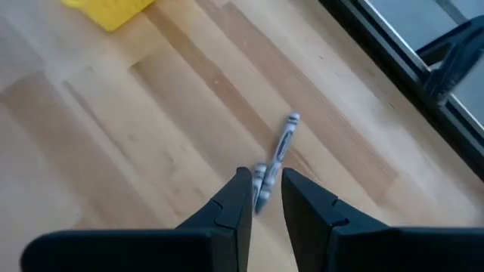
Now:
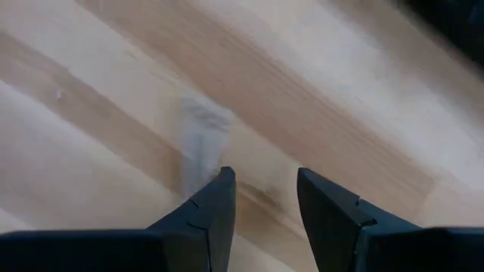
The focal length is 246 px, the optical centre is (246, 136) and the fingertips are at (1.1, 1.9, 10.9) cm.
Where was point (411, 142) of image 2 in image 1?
[385, 148]
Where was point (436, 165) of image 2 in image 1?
[398, 165]
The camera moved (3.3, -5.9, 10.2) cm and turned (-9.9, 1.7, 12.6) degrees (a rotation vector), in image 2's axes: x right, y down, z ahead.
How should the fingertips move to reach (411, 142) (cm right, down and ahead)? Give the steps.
In image 1: (385, 148)
Lens distortion: small
With the camera's turn undone = (385, 148) rotated by (9.9, -1.7, -12.6) degrees = (372, 76)
Disparity in y = 76 - 142 = -66 px
Pixels from centre = 76 - 136 = -60 px
Depth = (focal length * move down - pixels from centre * move ahead) / disparity = (246 * (-5.9) - (-60) * 10.2) / (-66) = (-1451.4 - (-612)) / (-66) = -839.4 / (-66) = 12.7 cm
Right of the camera = (x - centre x) * depth / focal length = (411 - 246) * 12.7 / 246 = 8.5 cm
Down from the camera = (y - centre y) * depth / focal length = (142 - 136) * 12.7 / 246 = 0.3 cm
From the fingertips = (right, down, depth) - fingertips = (8.5, 0.3, 12.7) - (1.1, 1.9, 10.9) = (7.4, -1.6, 1.8) cm
Would the fingertips close on that exact spot? no
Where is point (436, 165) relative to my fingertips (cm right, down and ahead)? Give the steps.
In image 1: (398, 165)
Lens distortion: small
With the camera's turn undone = (398, 165) rotated by (9.9, -1.7, -12.6) degrees = (387, 90)
Disparity in y = 90 - 165 = -75 px
Pixels from centre = 90 - 136 = -46 px
Depth = (focal length * move down - pixels from centre * move ahead) / disparity = (246 * (-5.9) - (-46) * 10.2) / (-75) = (-1451.4 - (-469.2)) / (-75) = -982.2 / (-75) = 13.1 cm
Right of the camera = (x - centre x) * depth / focal length = (436 - 246) * 13.1 / 246 = 10.1 cm
Down from the camera = (y - centre y) * depth / focal length = (165 - 136) * 13.1 / 246 = 1.5 cm
From the fingertips = (right, down, depth) - fingertips = (10.1, 1.5, 13.1) - (1.1, 1.9, 10.9) = (9.0, -0.4, 2.2) cm
Would the fingertips close on that exact spot? no
